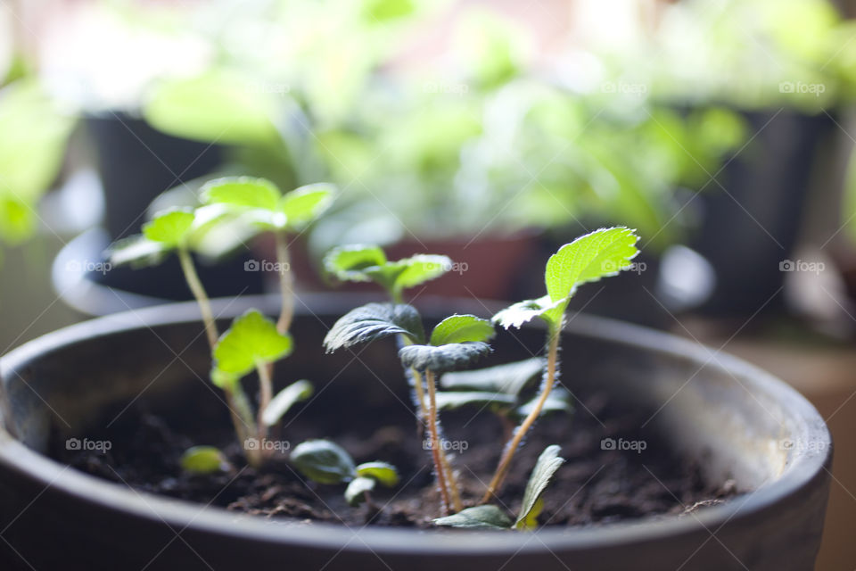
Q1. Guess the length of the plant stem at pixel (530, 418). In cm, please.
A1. 4.4 cm

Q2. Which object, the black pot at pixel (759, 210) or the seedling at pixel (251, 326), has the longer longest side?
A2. The black pot

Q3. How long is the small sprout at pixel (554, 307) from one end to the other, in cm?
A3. 6.2 cm

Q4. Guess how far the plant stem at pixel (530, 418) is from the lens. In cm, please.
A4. 25.0 cm

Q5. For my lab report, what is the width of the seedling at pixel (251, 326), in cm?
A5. 4.3 cm

